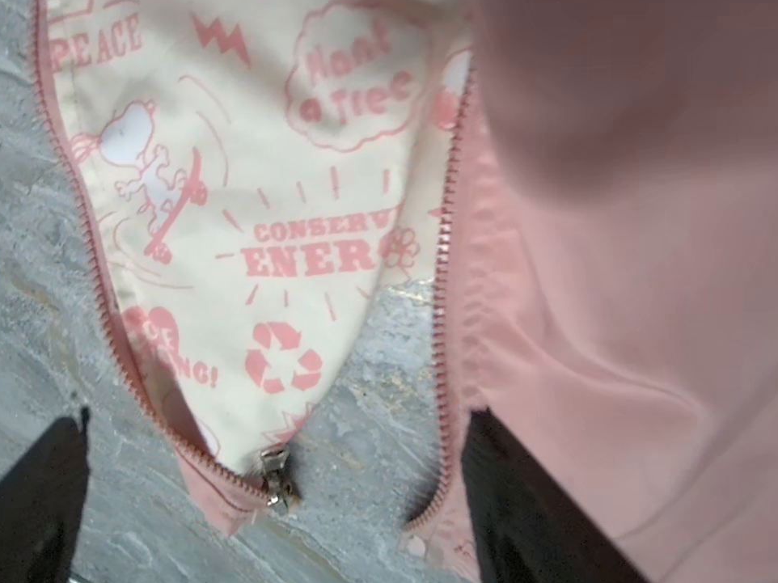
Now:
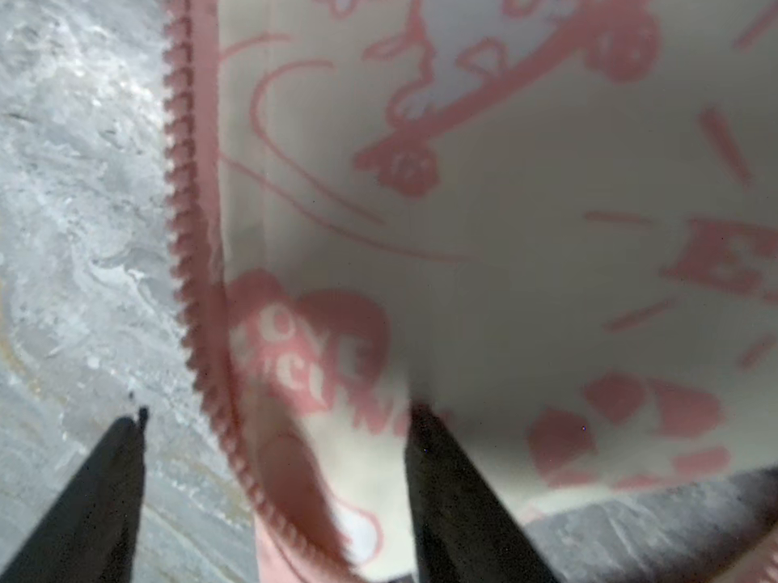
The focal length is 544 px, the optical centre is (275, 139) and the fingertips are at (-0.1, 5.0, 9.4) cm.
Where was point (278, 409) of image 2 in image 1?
[165, 376]
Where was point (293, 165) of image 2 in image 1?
[130, 258]
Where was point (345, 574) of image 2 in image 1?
[214, 464]
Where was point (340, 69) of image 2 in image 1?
[133, 219]
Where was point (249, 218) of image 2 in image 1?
[123, 283]
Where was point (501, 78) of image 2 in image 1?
[173, 212]
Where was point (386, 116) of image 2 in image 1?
[148, 233]
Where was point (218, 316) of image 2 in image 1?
[121, 330]
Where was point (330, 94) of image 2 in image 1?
[132, 229]
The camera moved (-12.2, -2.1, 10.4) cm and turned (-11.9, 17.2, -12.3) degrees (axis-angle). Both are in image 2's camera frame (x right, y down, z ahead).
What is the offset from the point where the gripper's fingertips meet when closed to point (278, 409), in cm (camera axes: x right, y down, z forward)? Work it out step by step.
In image 1: (165, 376)
Lens distortion: small
With the camera's turn undone = (165, 376) rotated by (11.9, -17.2, 12.3) degrees = (-49, 224)
Disparity in x = -49 - 278 = -327 px
Pixels from centre = -49 - 275 = -324 px
Depth = (focal length * move right - pixels from centre * move ahead) / disparity = (544 * (-12.2) - (-324) * 10.4) / (-327) = (-6636.8 - (-3369.6)) / (-327) = -3267.2 / (-327) = 10.0 cm
Right of the camera: about 0.1 cm
Down from the camera: about 4.7 cm
From the fingertips = (right, down, depth) - fingertips = (0.1, 4.7, 10.0) - (-0.1, 5.0, 9.4) = (0.2, -0.3, 0.6) cm
Between the fingers? maybe
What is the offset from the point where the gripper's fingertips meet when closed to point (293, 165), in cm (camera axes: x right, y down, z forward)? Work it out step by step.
In image 1: (130, 258)
Lens distortion: small
With the camera's turn undone = (130, 258) rotated by (11.9, -17.2, 12.3) degrees = (-74, 95)
Disparity in x = -74 - 293 = -367 px
Pixels from centre = -74 - 275 = -349 px
Depth = (focal length * move right - pixels from centre * move ahead) / disparity = (544 * (-12.2) - (-349) * 10.4) / (-367) = (-6636.8 - (-3629.6)) / (-367) = -3007.2 / (-367) = 8.2 cm
Right of the camera = (x - centre x) * depth / focal length = (293 - 275) * 8.2 / 544 = 0.3 cm
Down from the camera = (y - centre y) * depth / focal length = (165 - 139) * 8.2 / 544 = 0.4 cm
From the fingertips = (right, down, depth) - fingertips = (0.3, 0.4, 8.2) - (-0.1, 5.0, 9.4) = (0.4, -4.6, -1.2) cm
Between the fingers? no
